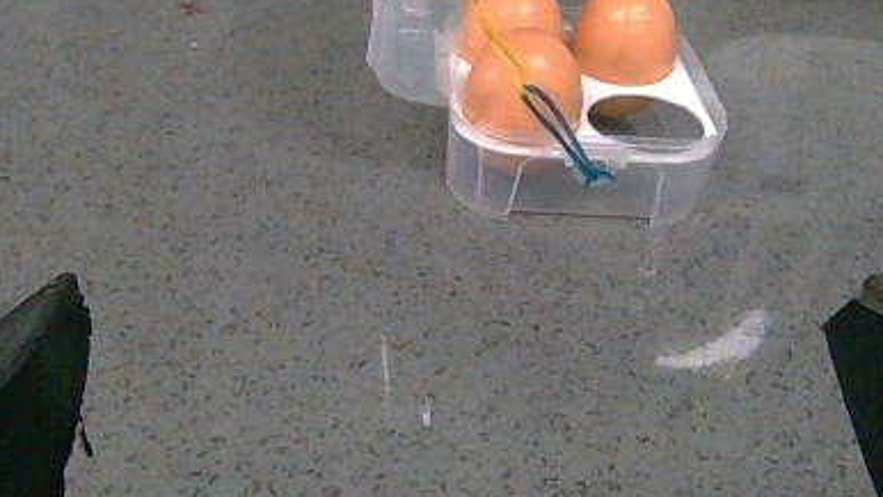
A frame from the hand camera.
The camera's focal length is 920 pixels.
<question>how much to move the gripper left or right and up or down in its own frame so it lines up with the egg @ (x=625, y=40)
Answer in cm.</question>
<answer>right 8.6 cm, down 7.9 cm</answer>
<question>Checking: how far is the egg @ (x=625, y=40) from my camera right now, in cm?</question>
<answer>around 34.8 cm</answer>
